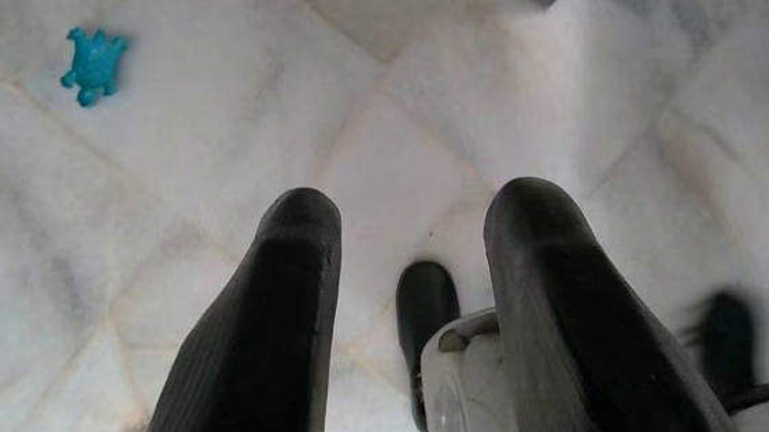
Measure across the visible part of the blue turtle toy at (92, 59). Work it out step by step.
True size ≈ 9.1 cm
Edges: (80, 105), (102, 27)
Apparent size = √((102 - 80)² + (105 - 27)²) = 81 px
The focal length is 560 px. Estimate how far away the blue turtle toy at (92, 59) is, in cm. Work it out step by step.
Distance = focal length · true size / apparent size = 560 · 9.1 / 81 = 62.9 cm
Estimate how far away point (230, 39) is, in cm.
63.8
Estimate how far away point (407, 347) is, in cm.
60.4
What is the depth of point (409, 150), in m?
0.629
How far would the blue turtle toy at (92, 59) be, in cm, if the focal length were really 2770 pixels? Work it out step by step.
Distance = focal length · true size / apparent size = 2770 · 9.1 / 81 = 311.2 cm
